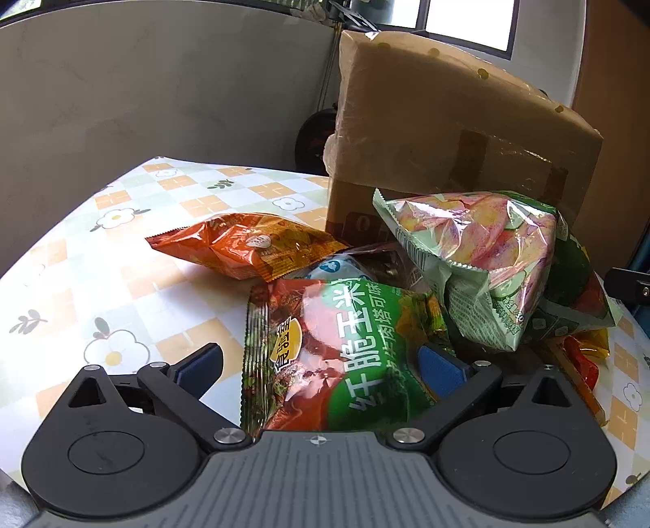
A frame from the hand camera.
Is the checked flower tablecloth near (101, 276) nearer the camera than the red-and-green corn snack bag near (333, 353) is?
no
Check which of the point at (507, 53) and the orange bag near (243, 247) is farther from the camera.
the point at (507, 53)
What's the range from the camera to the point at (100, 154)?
79.1 cm
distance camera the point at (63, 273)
23.4 cm
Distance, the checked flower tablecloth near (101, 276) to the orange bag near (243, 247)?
16.2 cm
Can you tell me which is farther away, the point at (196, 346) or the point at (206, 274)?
the point at (206, 274)
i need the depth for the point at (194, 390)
10.7 cm
